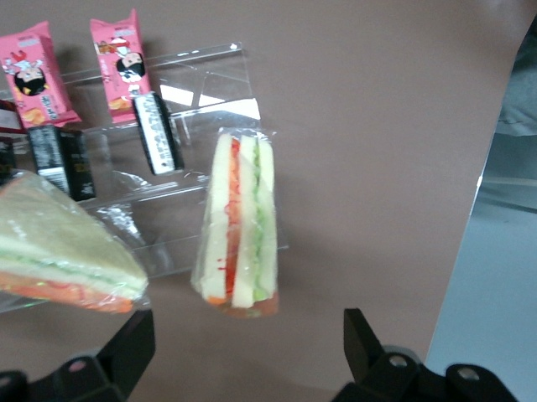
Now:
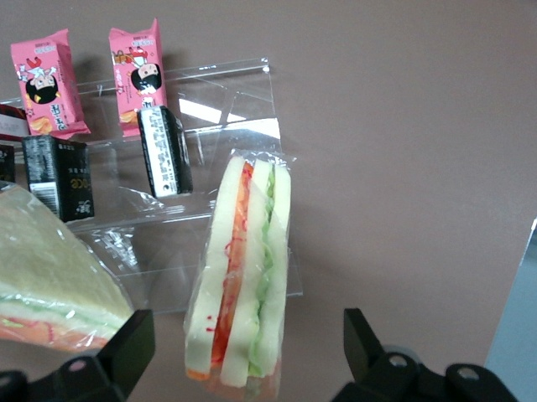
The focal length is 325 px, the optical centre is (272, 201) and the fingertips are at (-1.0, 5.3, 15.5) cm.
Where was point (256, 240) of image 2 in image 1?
[249, 201]
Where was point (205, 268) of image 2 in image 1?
[210, 225]
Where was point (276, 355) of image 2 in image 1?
[273, 284]
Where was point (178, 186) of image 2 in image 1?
[174, 163]
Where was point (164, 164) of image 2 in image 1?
[160, 145]
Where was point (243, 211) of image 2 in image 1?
[236, 178]
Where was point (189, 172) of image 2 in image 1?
[180, 151]
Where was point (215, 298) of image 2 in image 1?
[222, 246]
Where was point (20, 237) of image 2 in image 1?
[46, 214]
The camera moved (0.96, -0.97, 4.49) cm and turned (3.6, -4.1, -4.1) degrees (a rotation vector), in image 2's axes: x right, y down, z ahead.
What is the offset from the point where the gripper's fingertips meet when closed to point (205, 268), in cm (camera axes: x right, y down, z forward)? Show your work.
In image 1: (210, 225)
Lens distortion: small
Without the rotation = (210, 225) rotated by (-3.6, 4.1, 4.1) degrees = (231, 242)
Shift in x = 231 - 205 = 26 px
Pixels from centre = 231 - 272 = -41 px
Depth = (focal length * move right - pixels from centre * move ahead) / shift = (325 * 0.96 - (-41) * 4.49) / 26 = (312 - (-184.09)) / 26 = 496.09 / 26 = 19.1 cm
Right of the camera = (x - centre x) * depth / focal length = (205 - 272) * 19.1 / 325 = -3.9 cm
Down from the camera = (y - centre y) * depth / focal length = (268 - 201) * 19.1 / 325 = 3.9 cm
Offset = (right, down, depth) - fingertips = (-3.9, 3.9, 19.1) - (-1.0, 5.3, 15.5) = (-2.9, -1.4, 3.6) cm
Between the fingers? no
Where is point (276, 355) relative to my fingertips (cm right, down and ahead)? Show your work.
In image 1: (273, 284)
Lens distortion: small
Without the rotation = (273, 284) rotated by (-3.6, 4.1, 4.1) degrees = (290, 307)
Shift in y = 307 - 355 = -48 px
Pixels from centre = 307 - 201 = 106 px
Depth = (focal length * move down - pixels from centre * move ahead) / shift = (325 * (-0.97) - 106 * 4.49) / (-48) = (-315.25 - 475.94) / (-48) = -791.19 / (-48) = 16.5 cm
Right of the camera = (x - centre x) * depth / focal length = (276 - 272) * 16.5 / 325 = 0.2 cm
Down from the camera = (y - centre y) * depth / focal length = (355 - 201) * 16.5 / 325 = 7.8 cm
Offset = (right, down, depth) - fingertips = (0.2, 7.8, 16.5) - (-1.0, 5.3, 15.5) = (1.2, 2.5, 1.0) cm
Between the fingers? no
